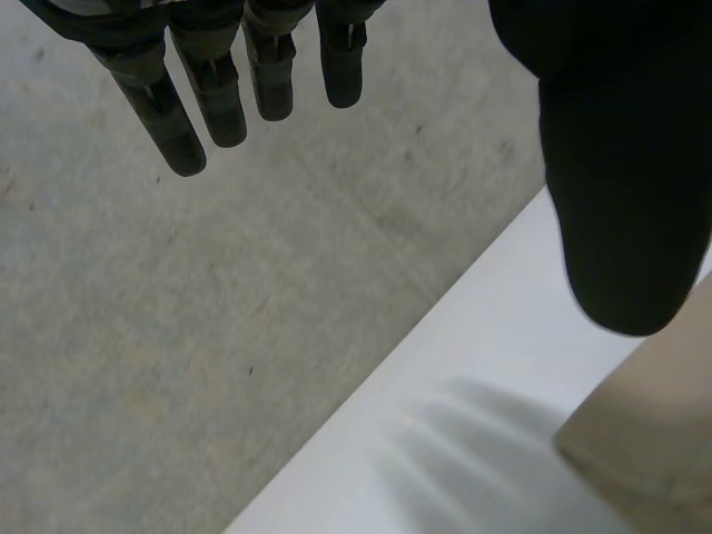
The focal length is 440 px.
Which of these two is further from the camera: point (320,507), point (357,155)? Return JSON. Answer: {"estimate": "point (357,155)"}
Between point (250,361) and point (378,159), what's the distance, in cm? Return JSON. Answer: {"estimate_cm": 28}
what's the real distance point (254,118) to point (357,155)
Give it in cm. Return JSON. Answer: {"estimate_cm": 13}
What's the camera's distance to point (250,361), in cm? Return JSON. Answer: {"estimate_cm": 48}
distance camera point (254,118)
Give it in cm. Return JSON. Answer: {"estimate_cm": 50}
